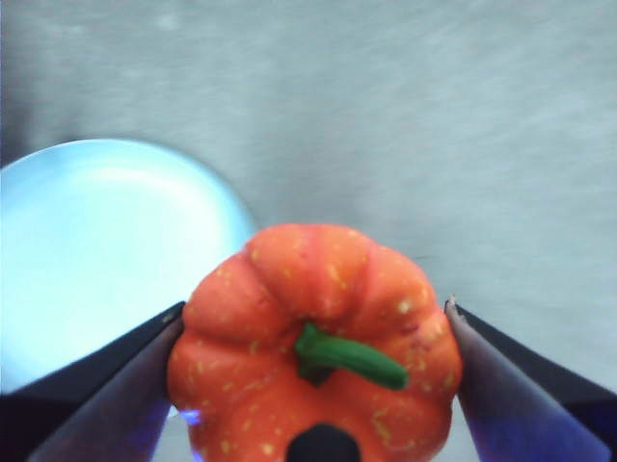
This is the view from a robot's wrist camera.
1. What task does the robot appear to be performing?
Grasping or moving a toy pumpkin
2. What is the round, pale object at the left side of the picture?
It appears to be a light blue plate.
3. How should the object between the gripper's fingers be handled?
Grip its sides gently but securely
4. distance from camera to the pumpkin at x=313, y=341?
I'd say 9.5 cm.
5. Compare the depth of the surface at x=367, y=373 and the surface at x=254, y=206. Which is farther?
The surface at x=254, y=206 sits farther back.
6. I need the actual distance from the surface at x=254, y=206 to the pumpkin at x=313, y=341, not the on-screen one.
roughly 28.2 cm
